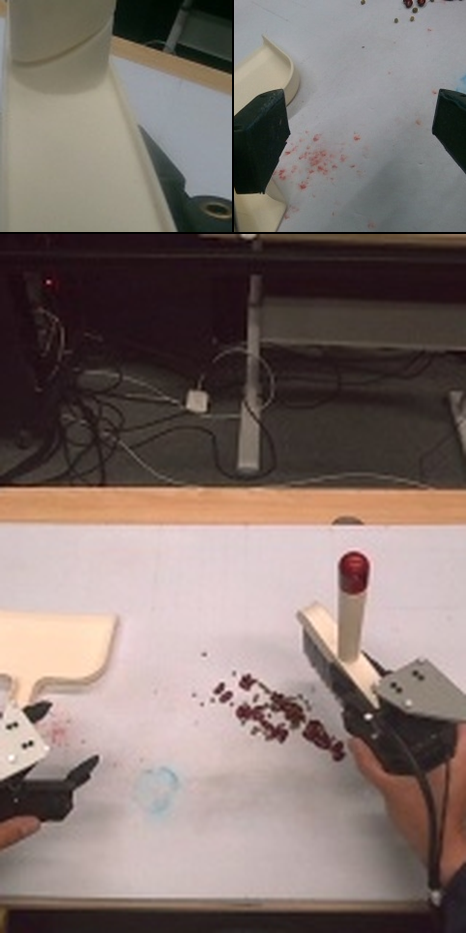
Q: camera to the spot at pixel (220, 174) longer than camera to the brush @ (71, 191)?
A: Yes
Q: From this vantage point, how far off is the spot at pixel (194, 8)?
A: About 1630 mm
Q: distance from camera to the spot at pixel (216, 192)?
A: About 282 mm
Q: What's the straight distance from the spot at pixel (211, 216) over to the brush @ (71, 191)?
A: About 25 mm
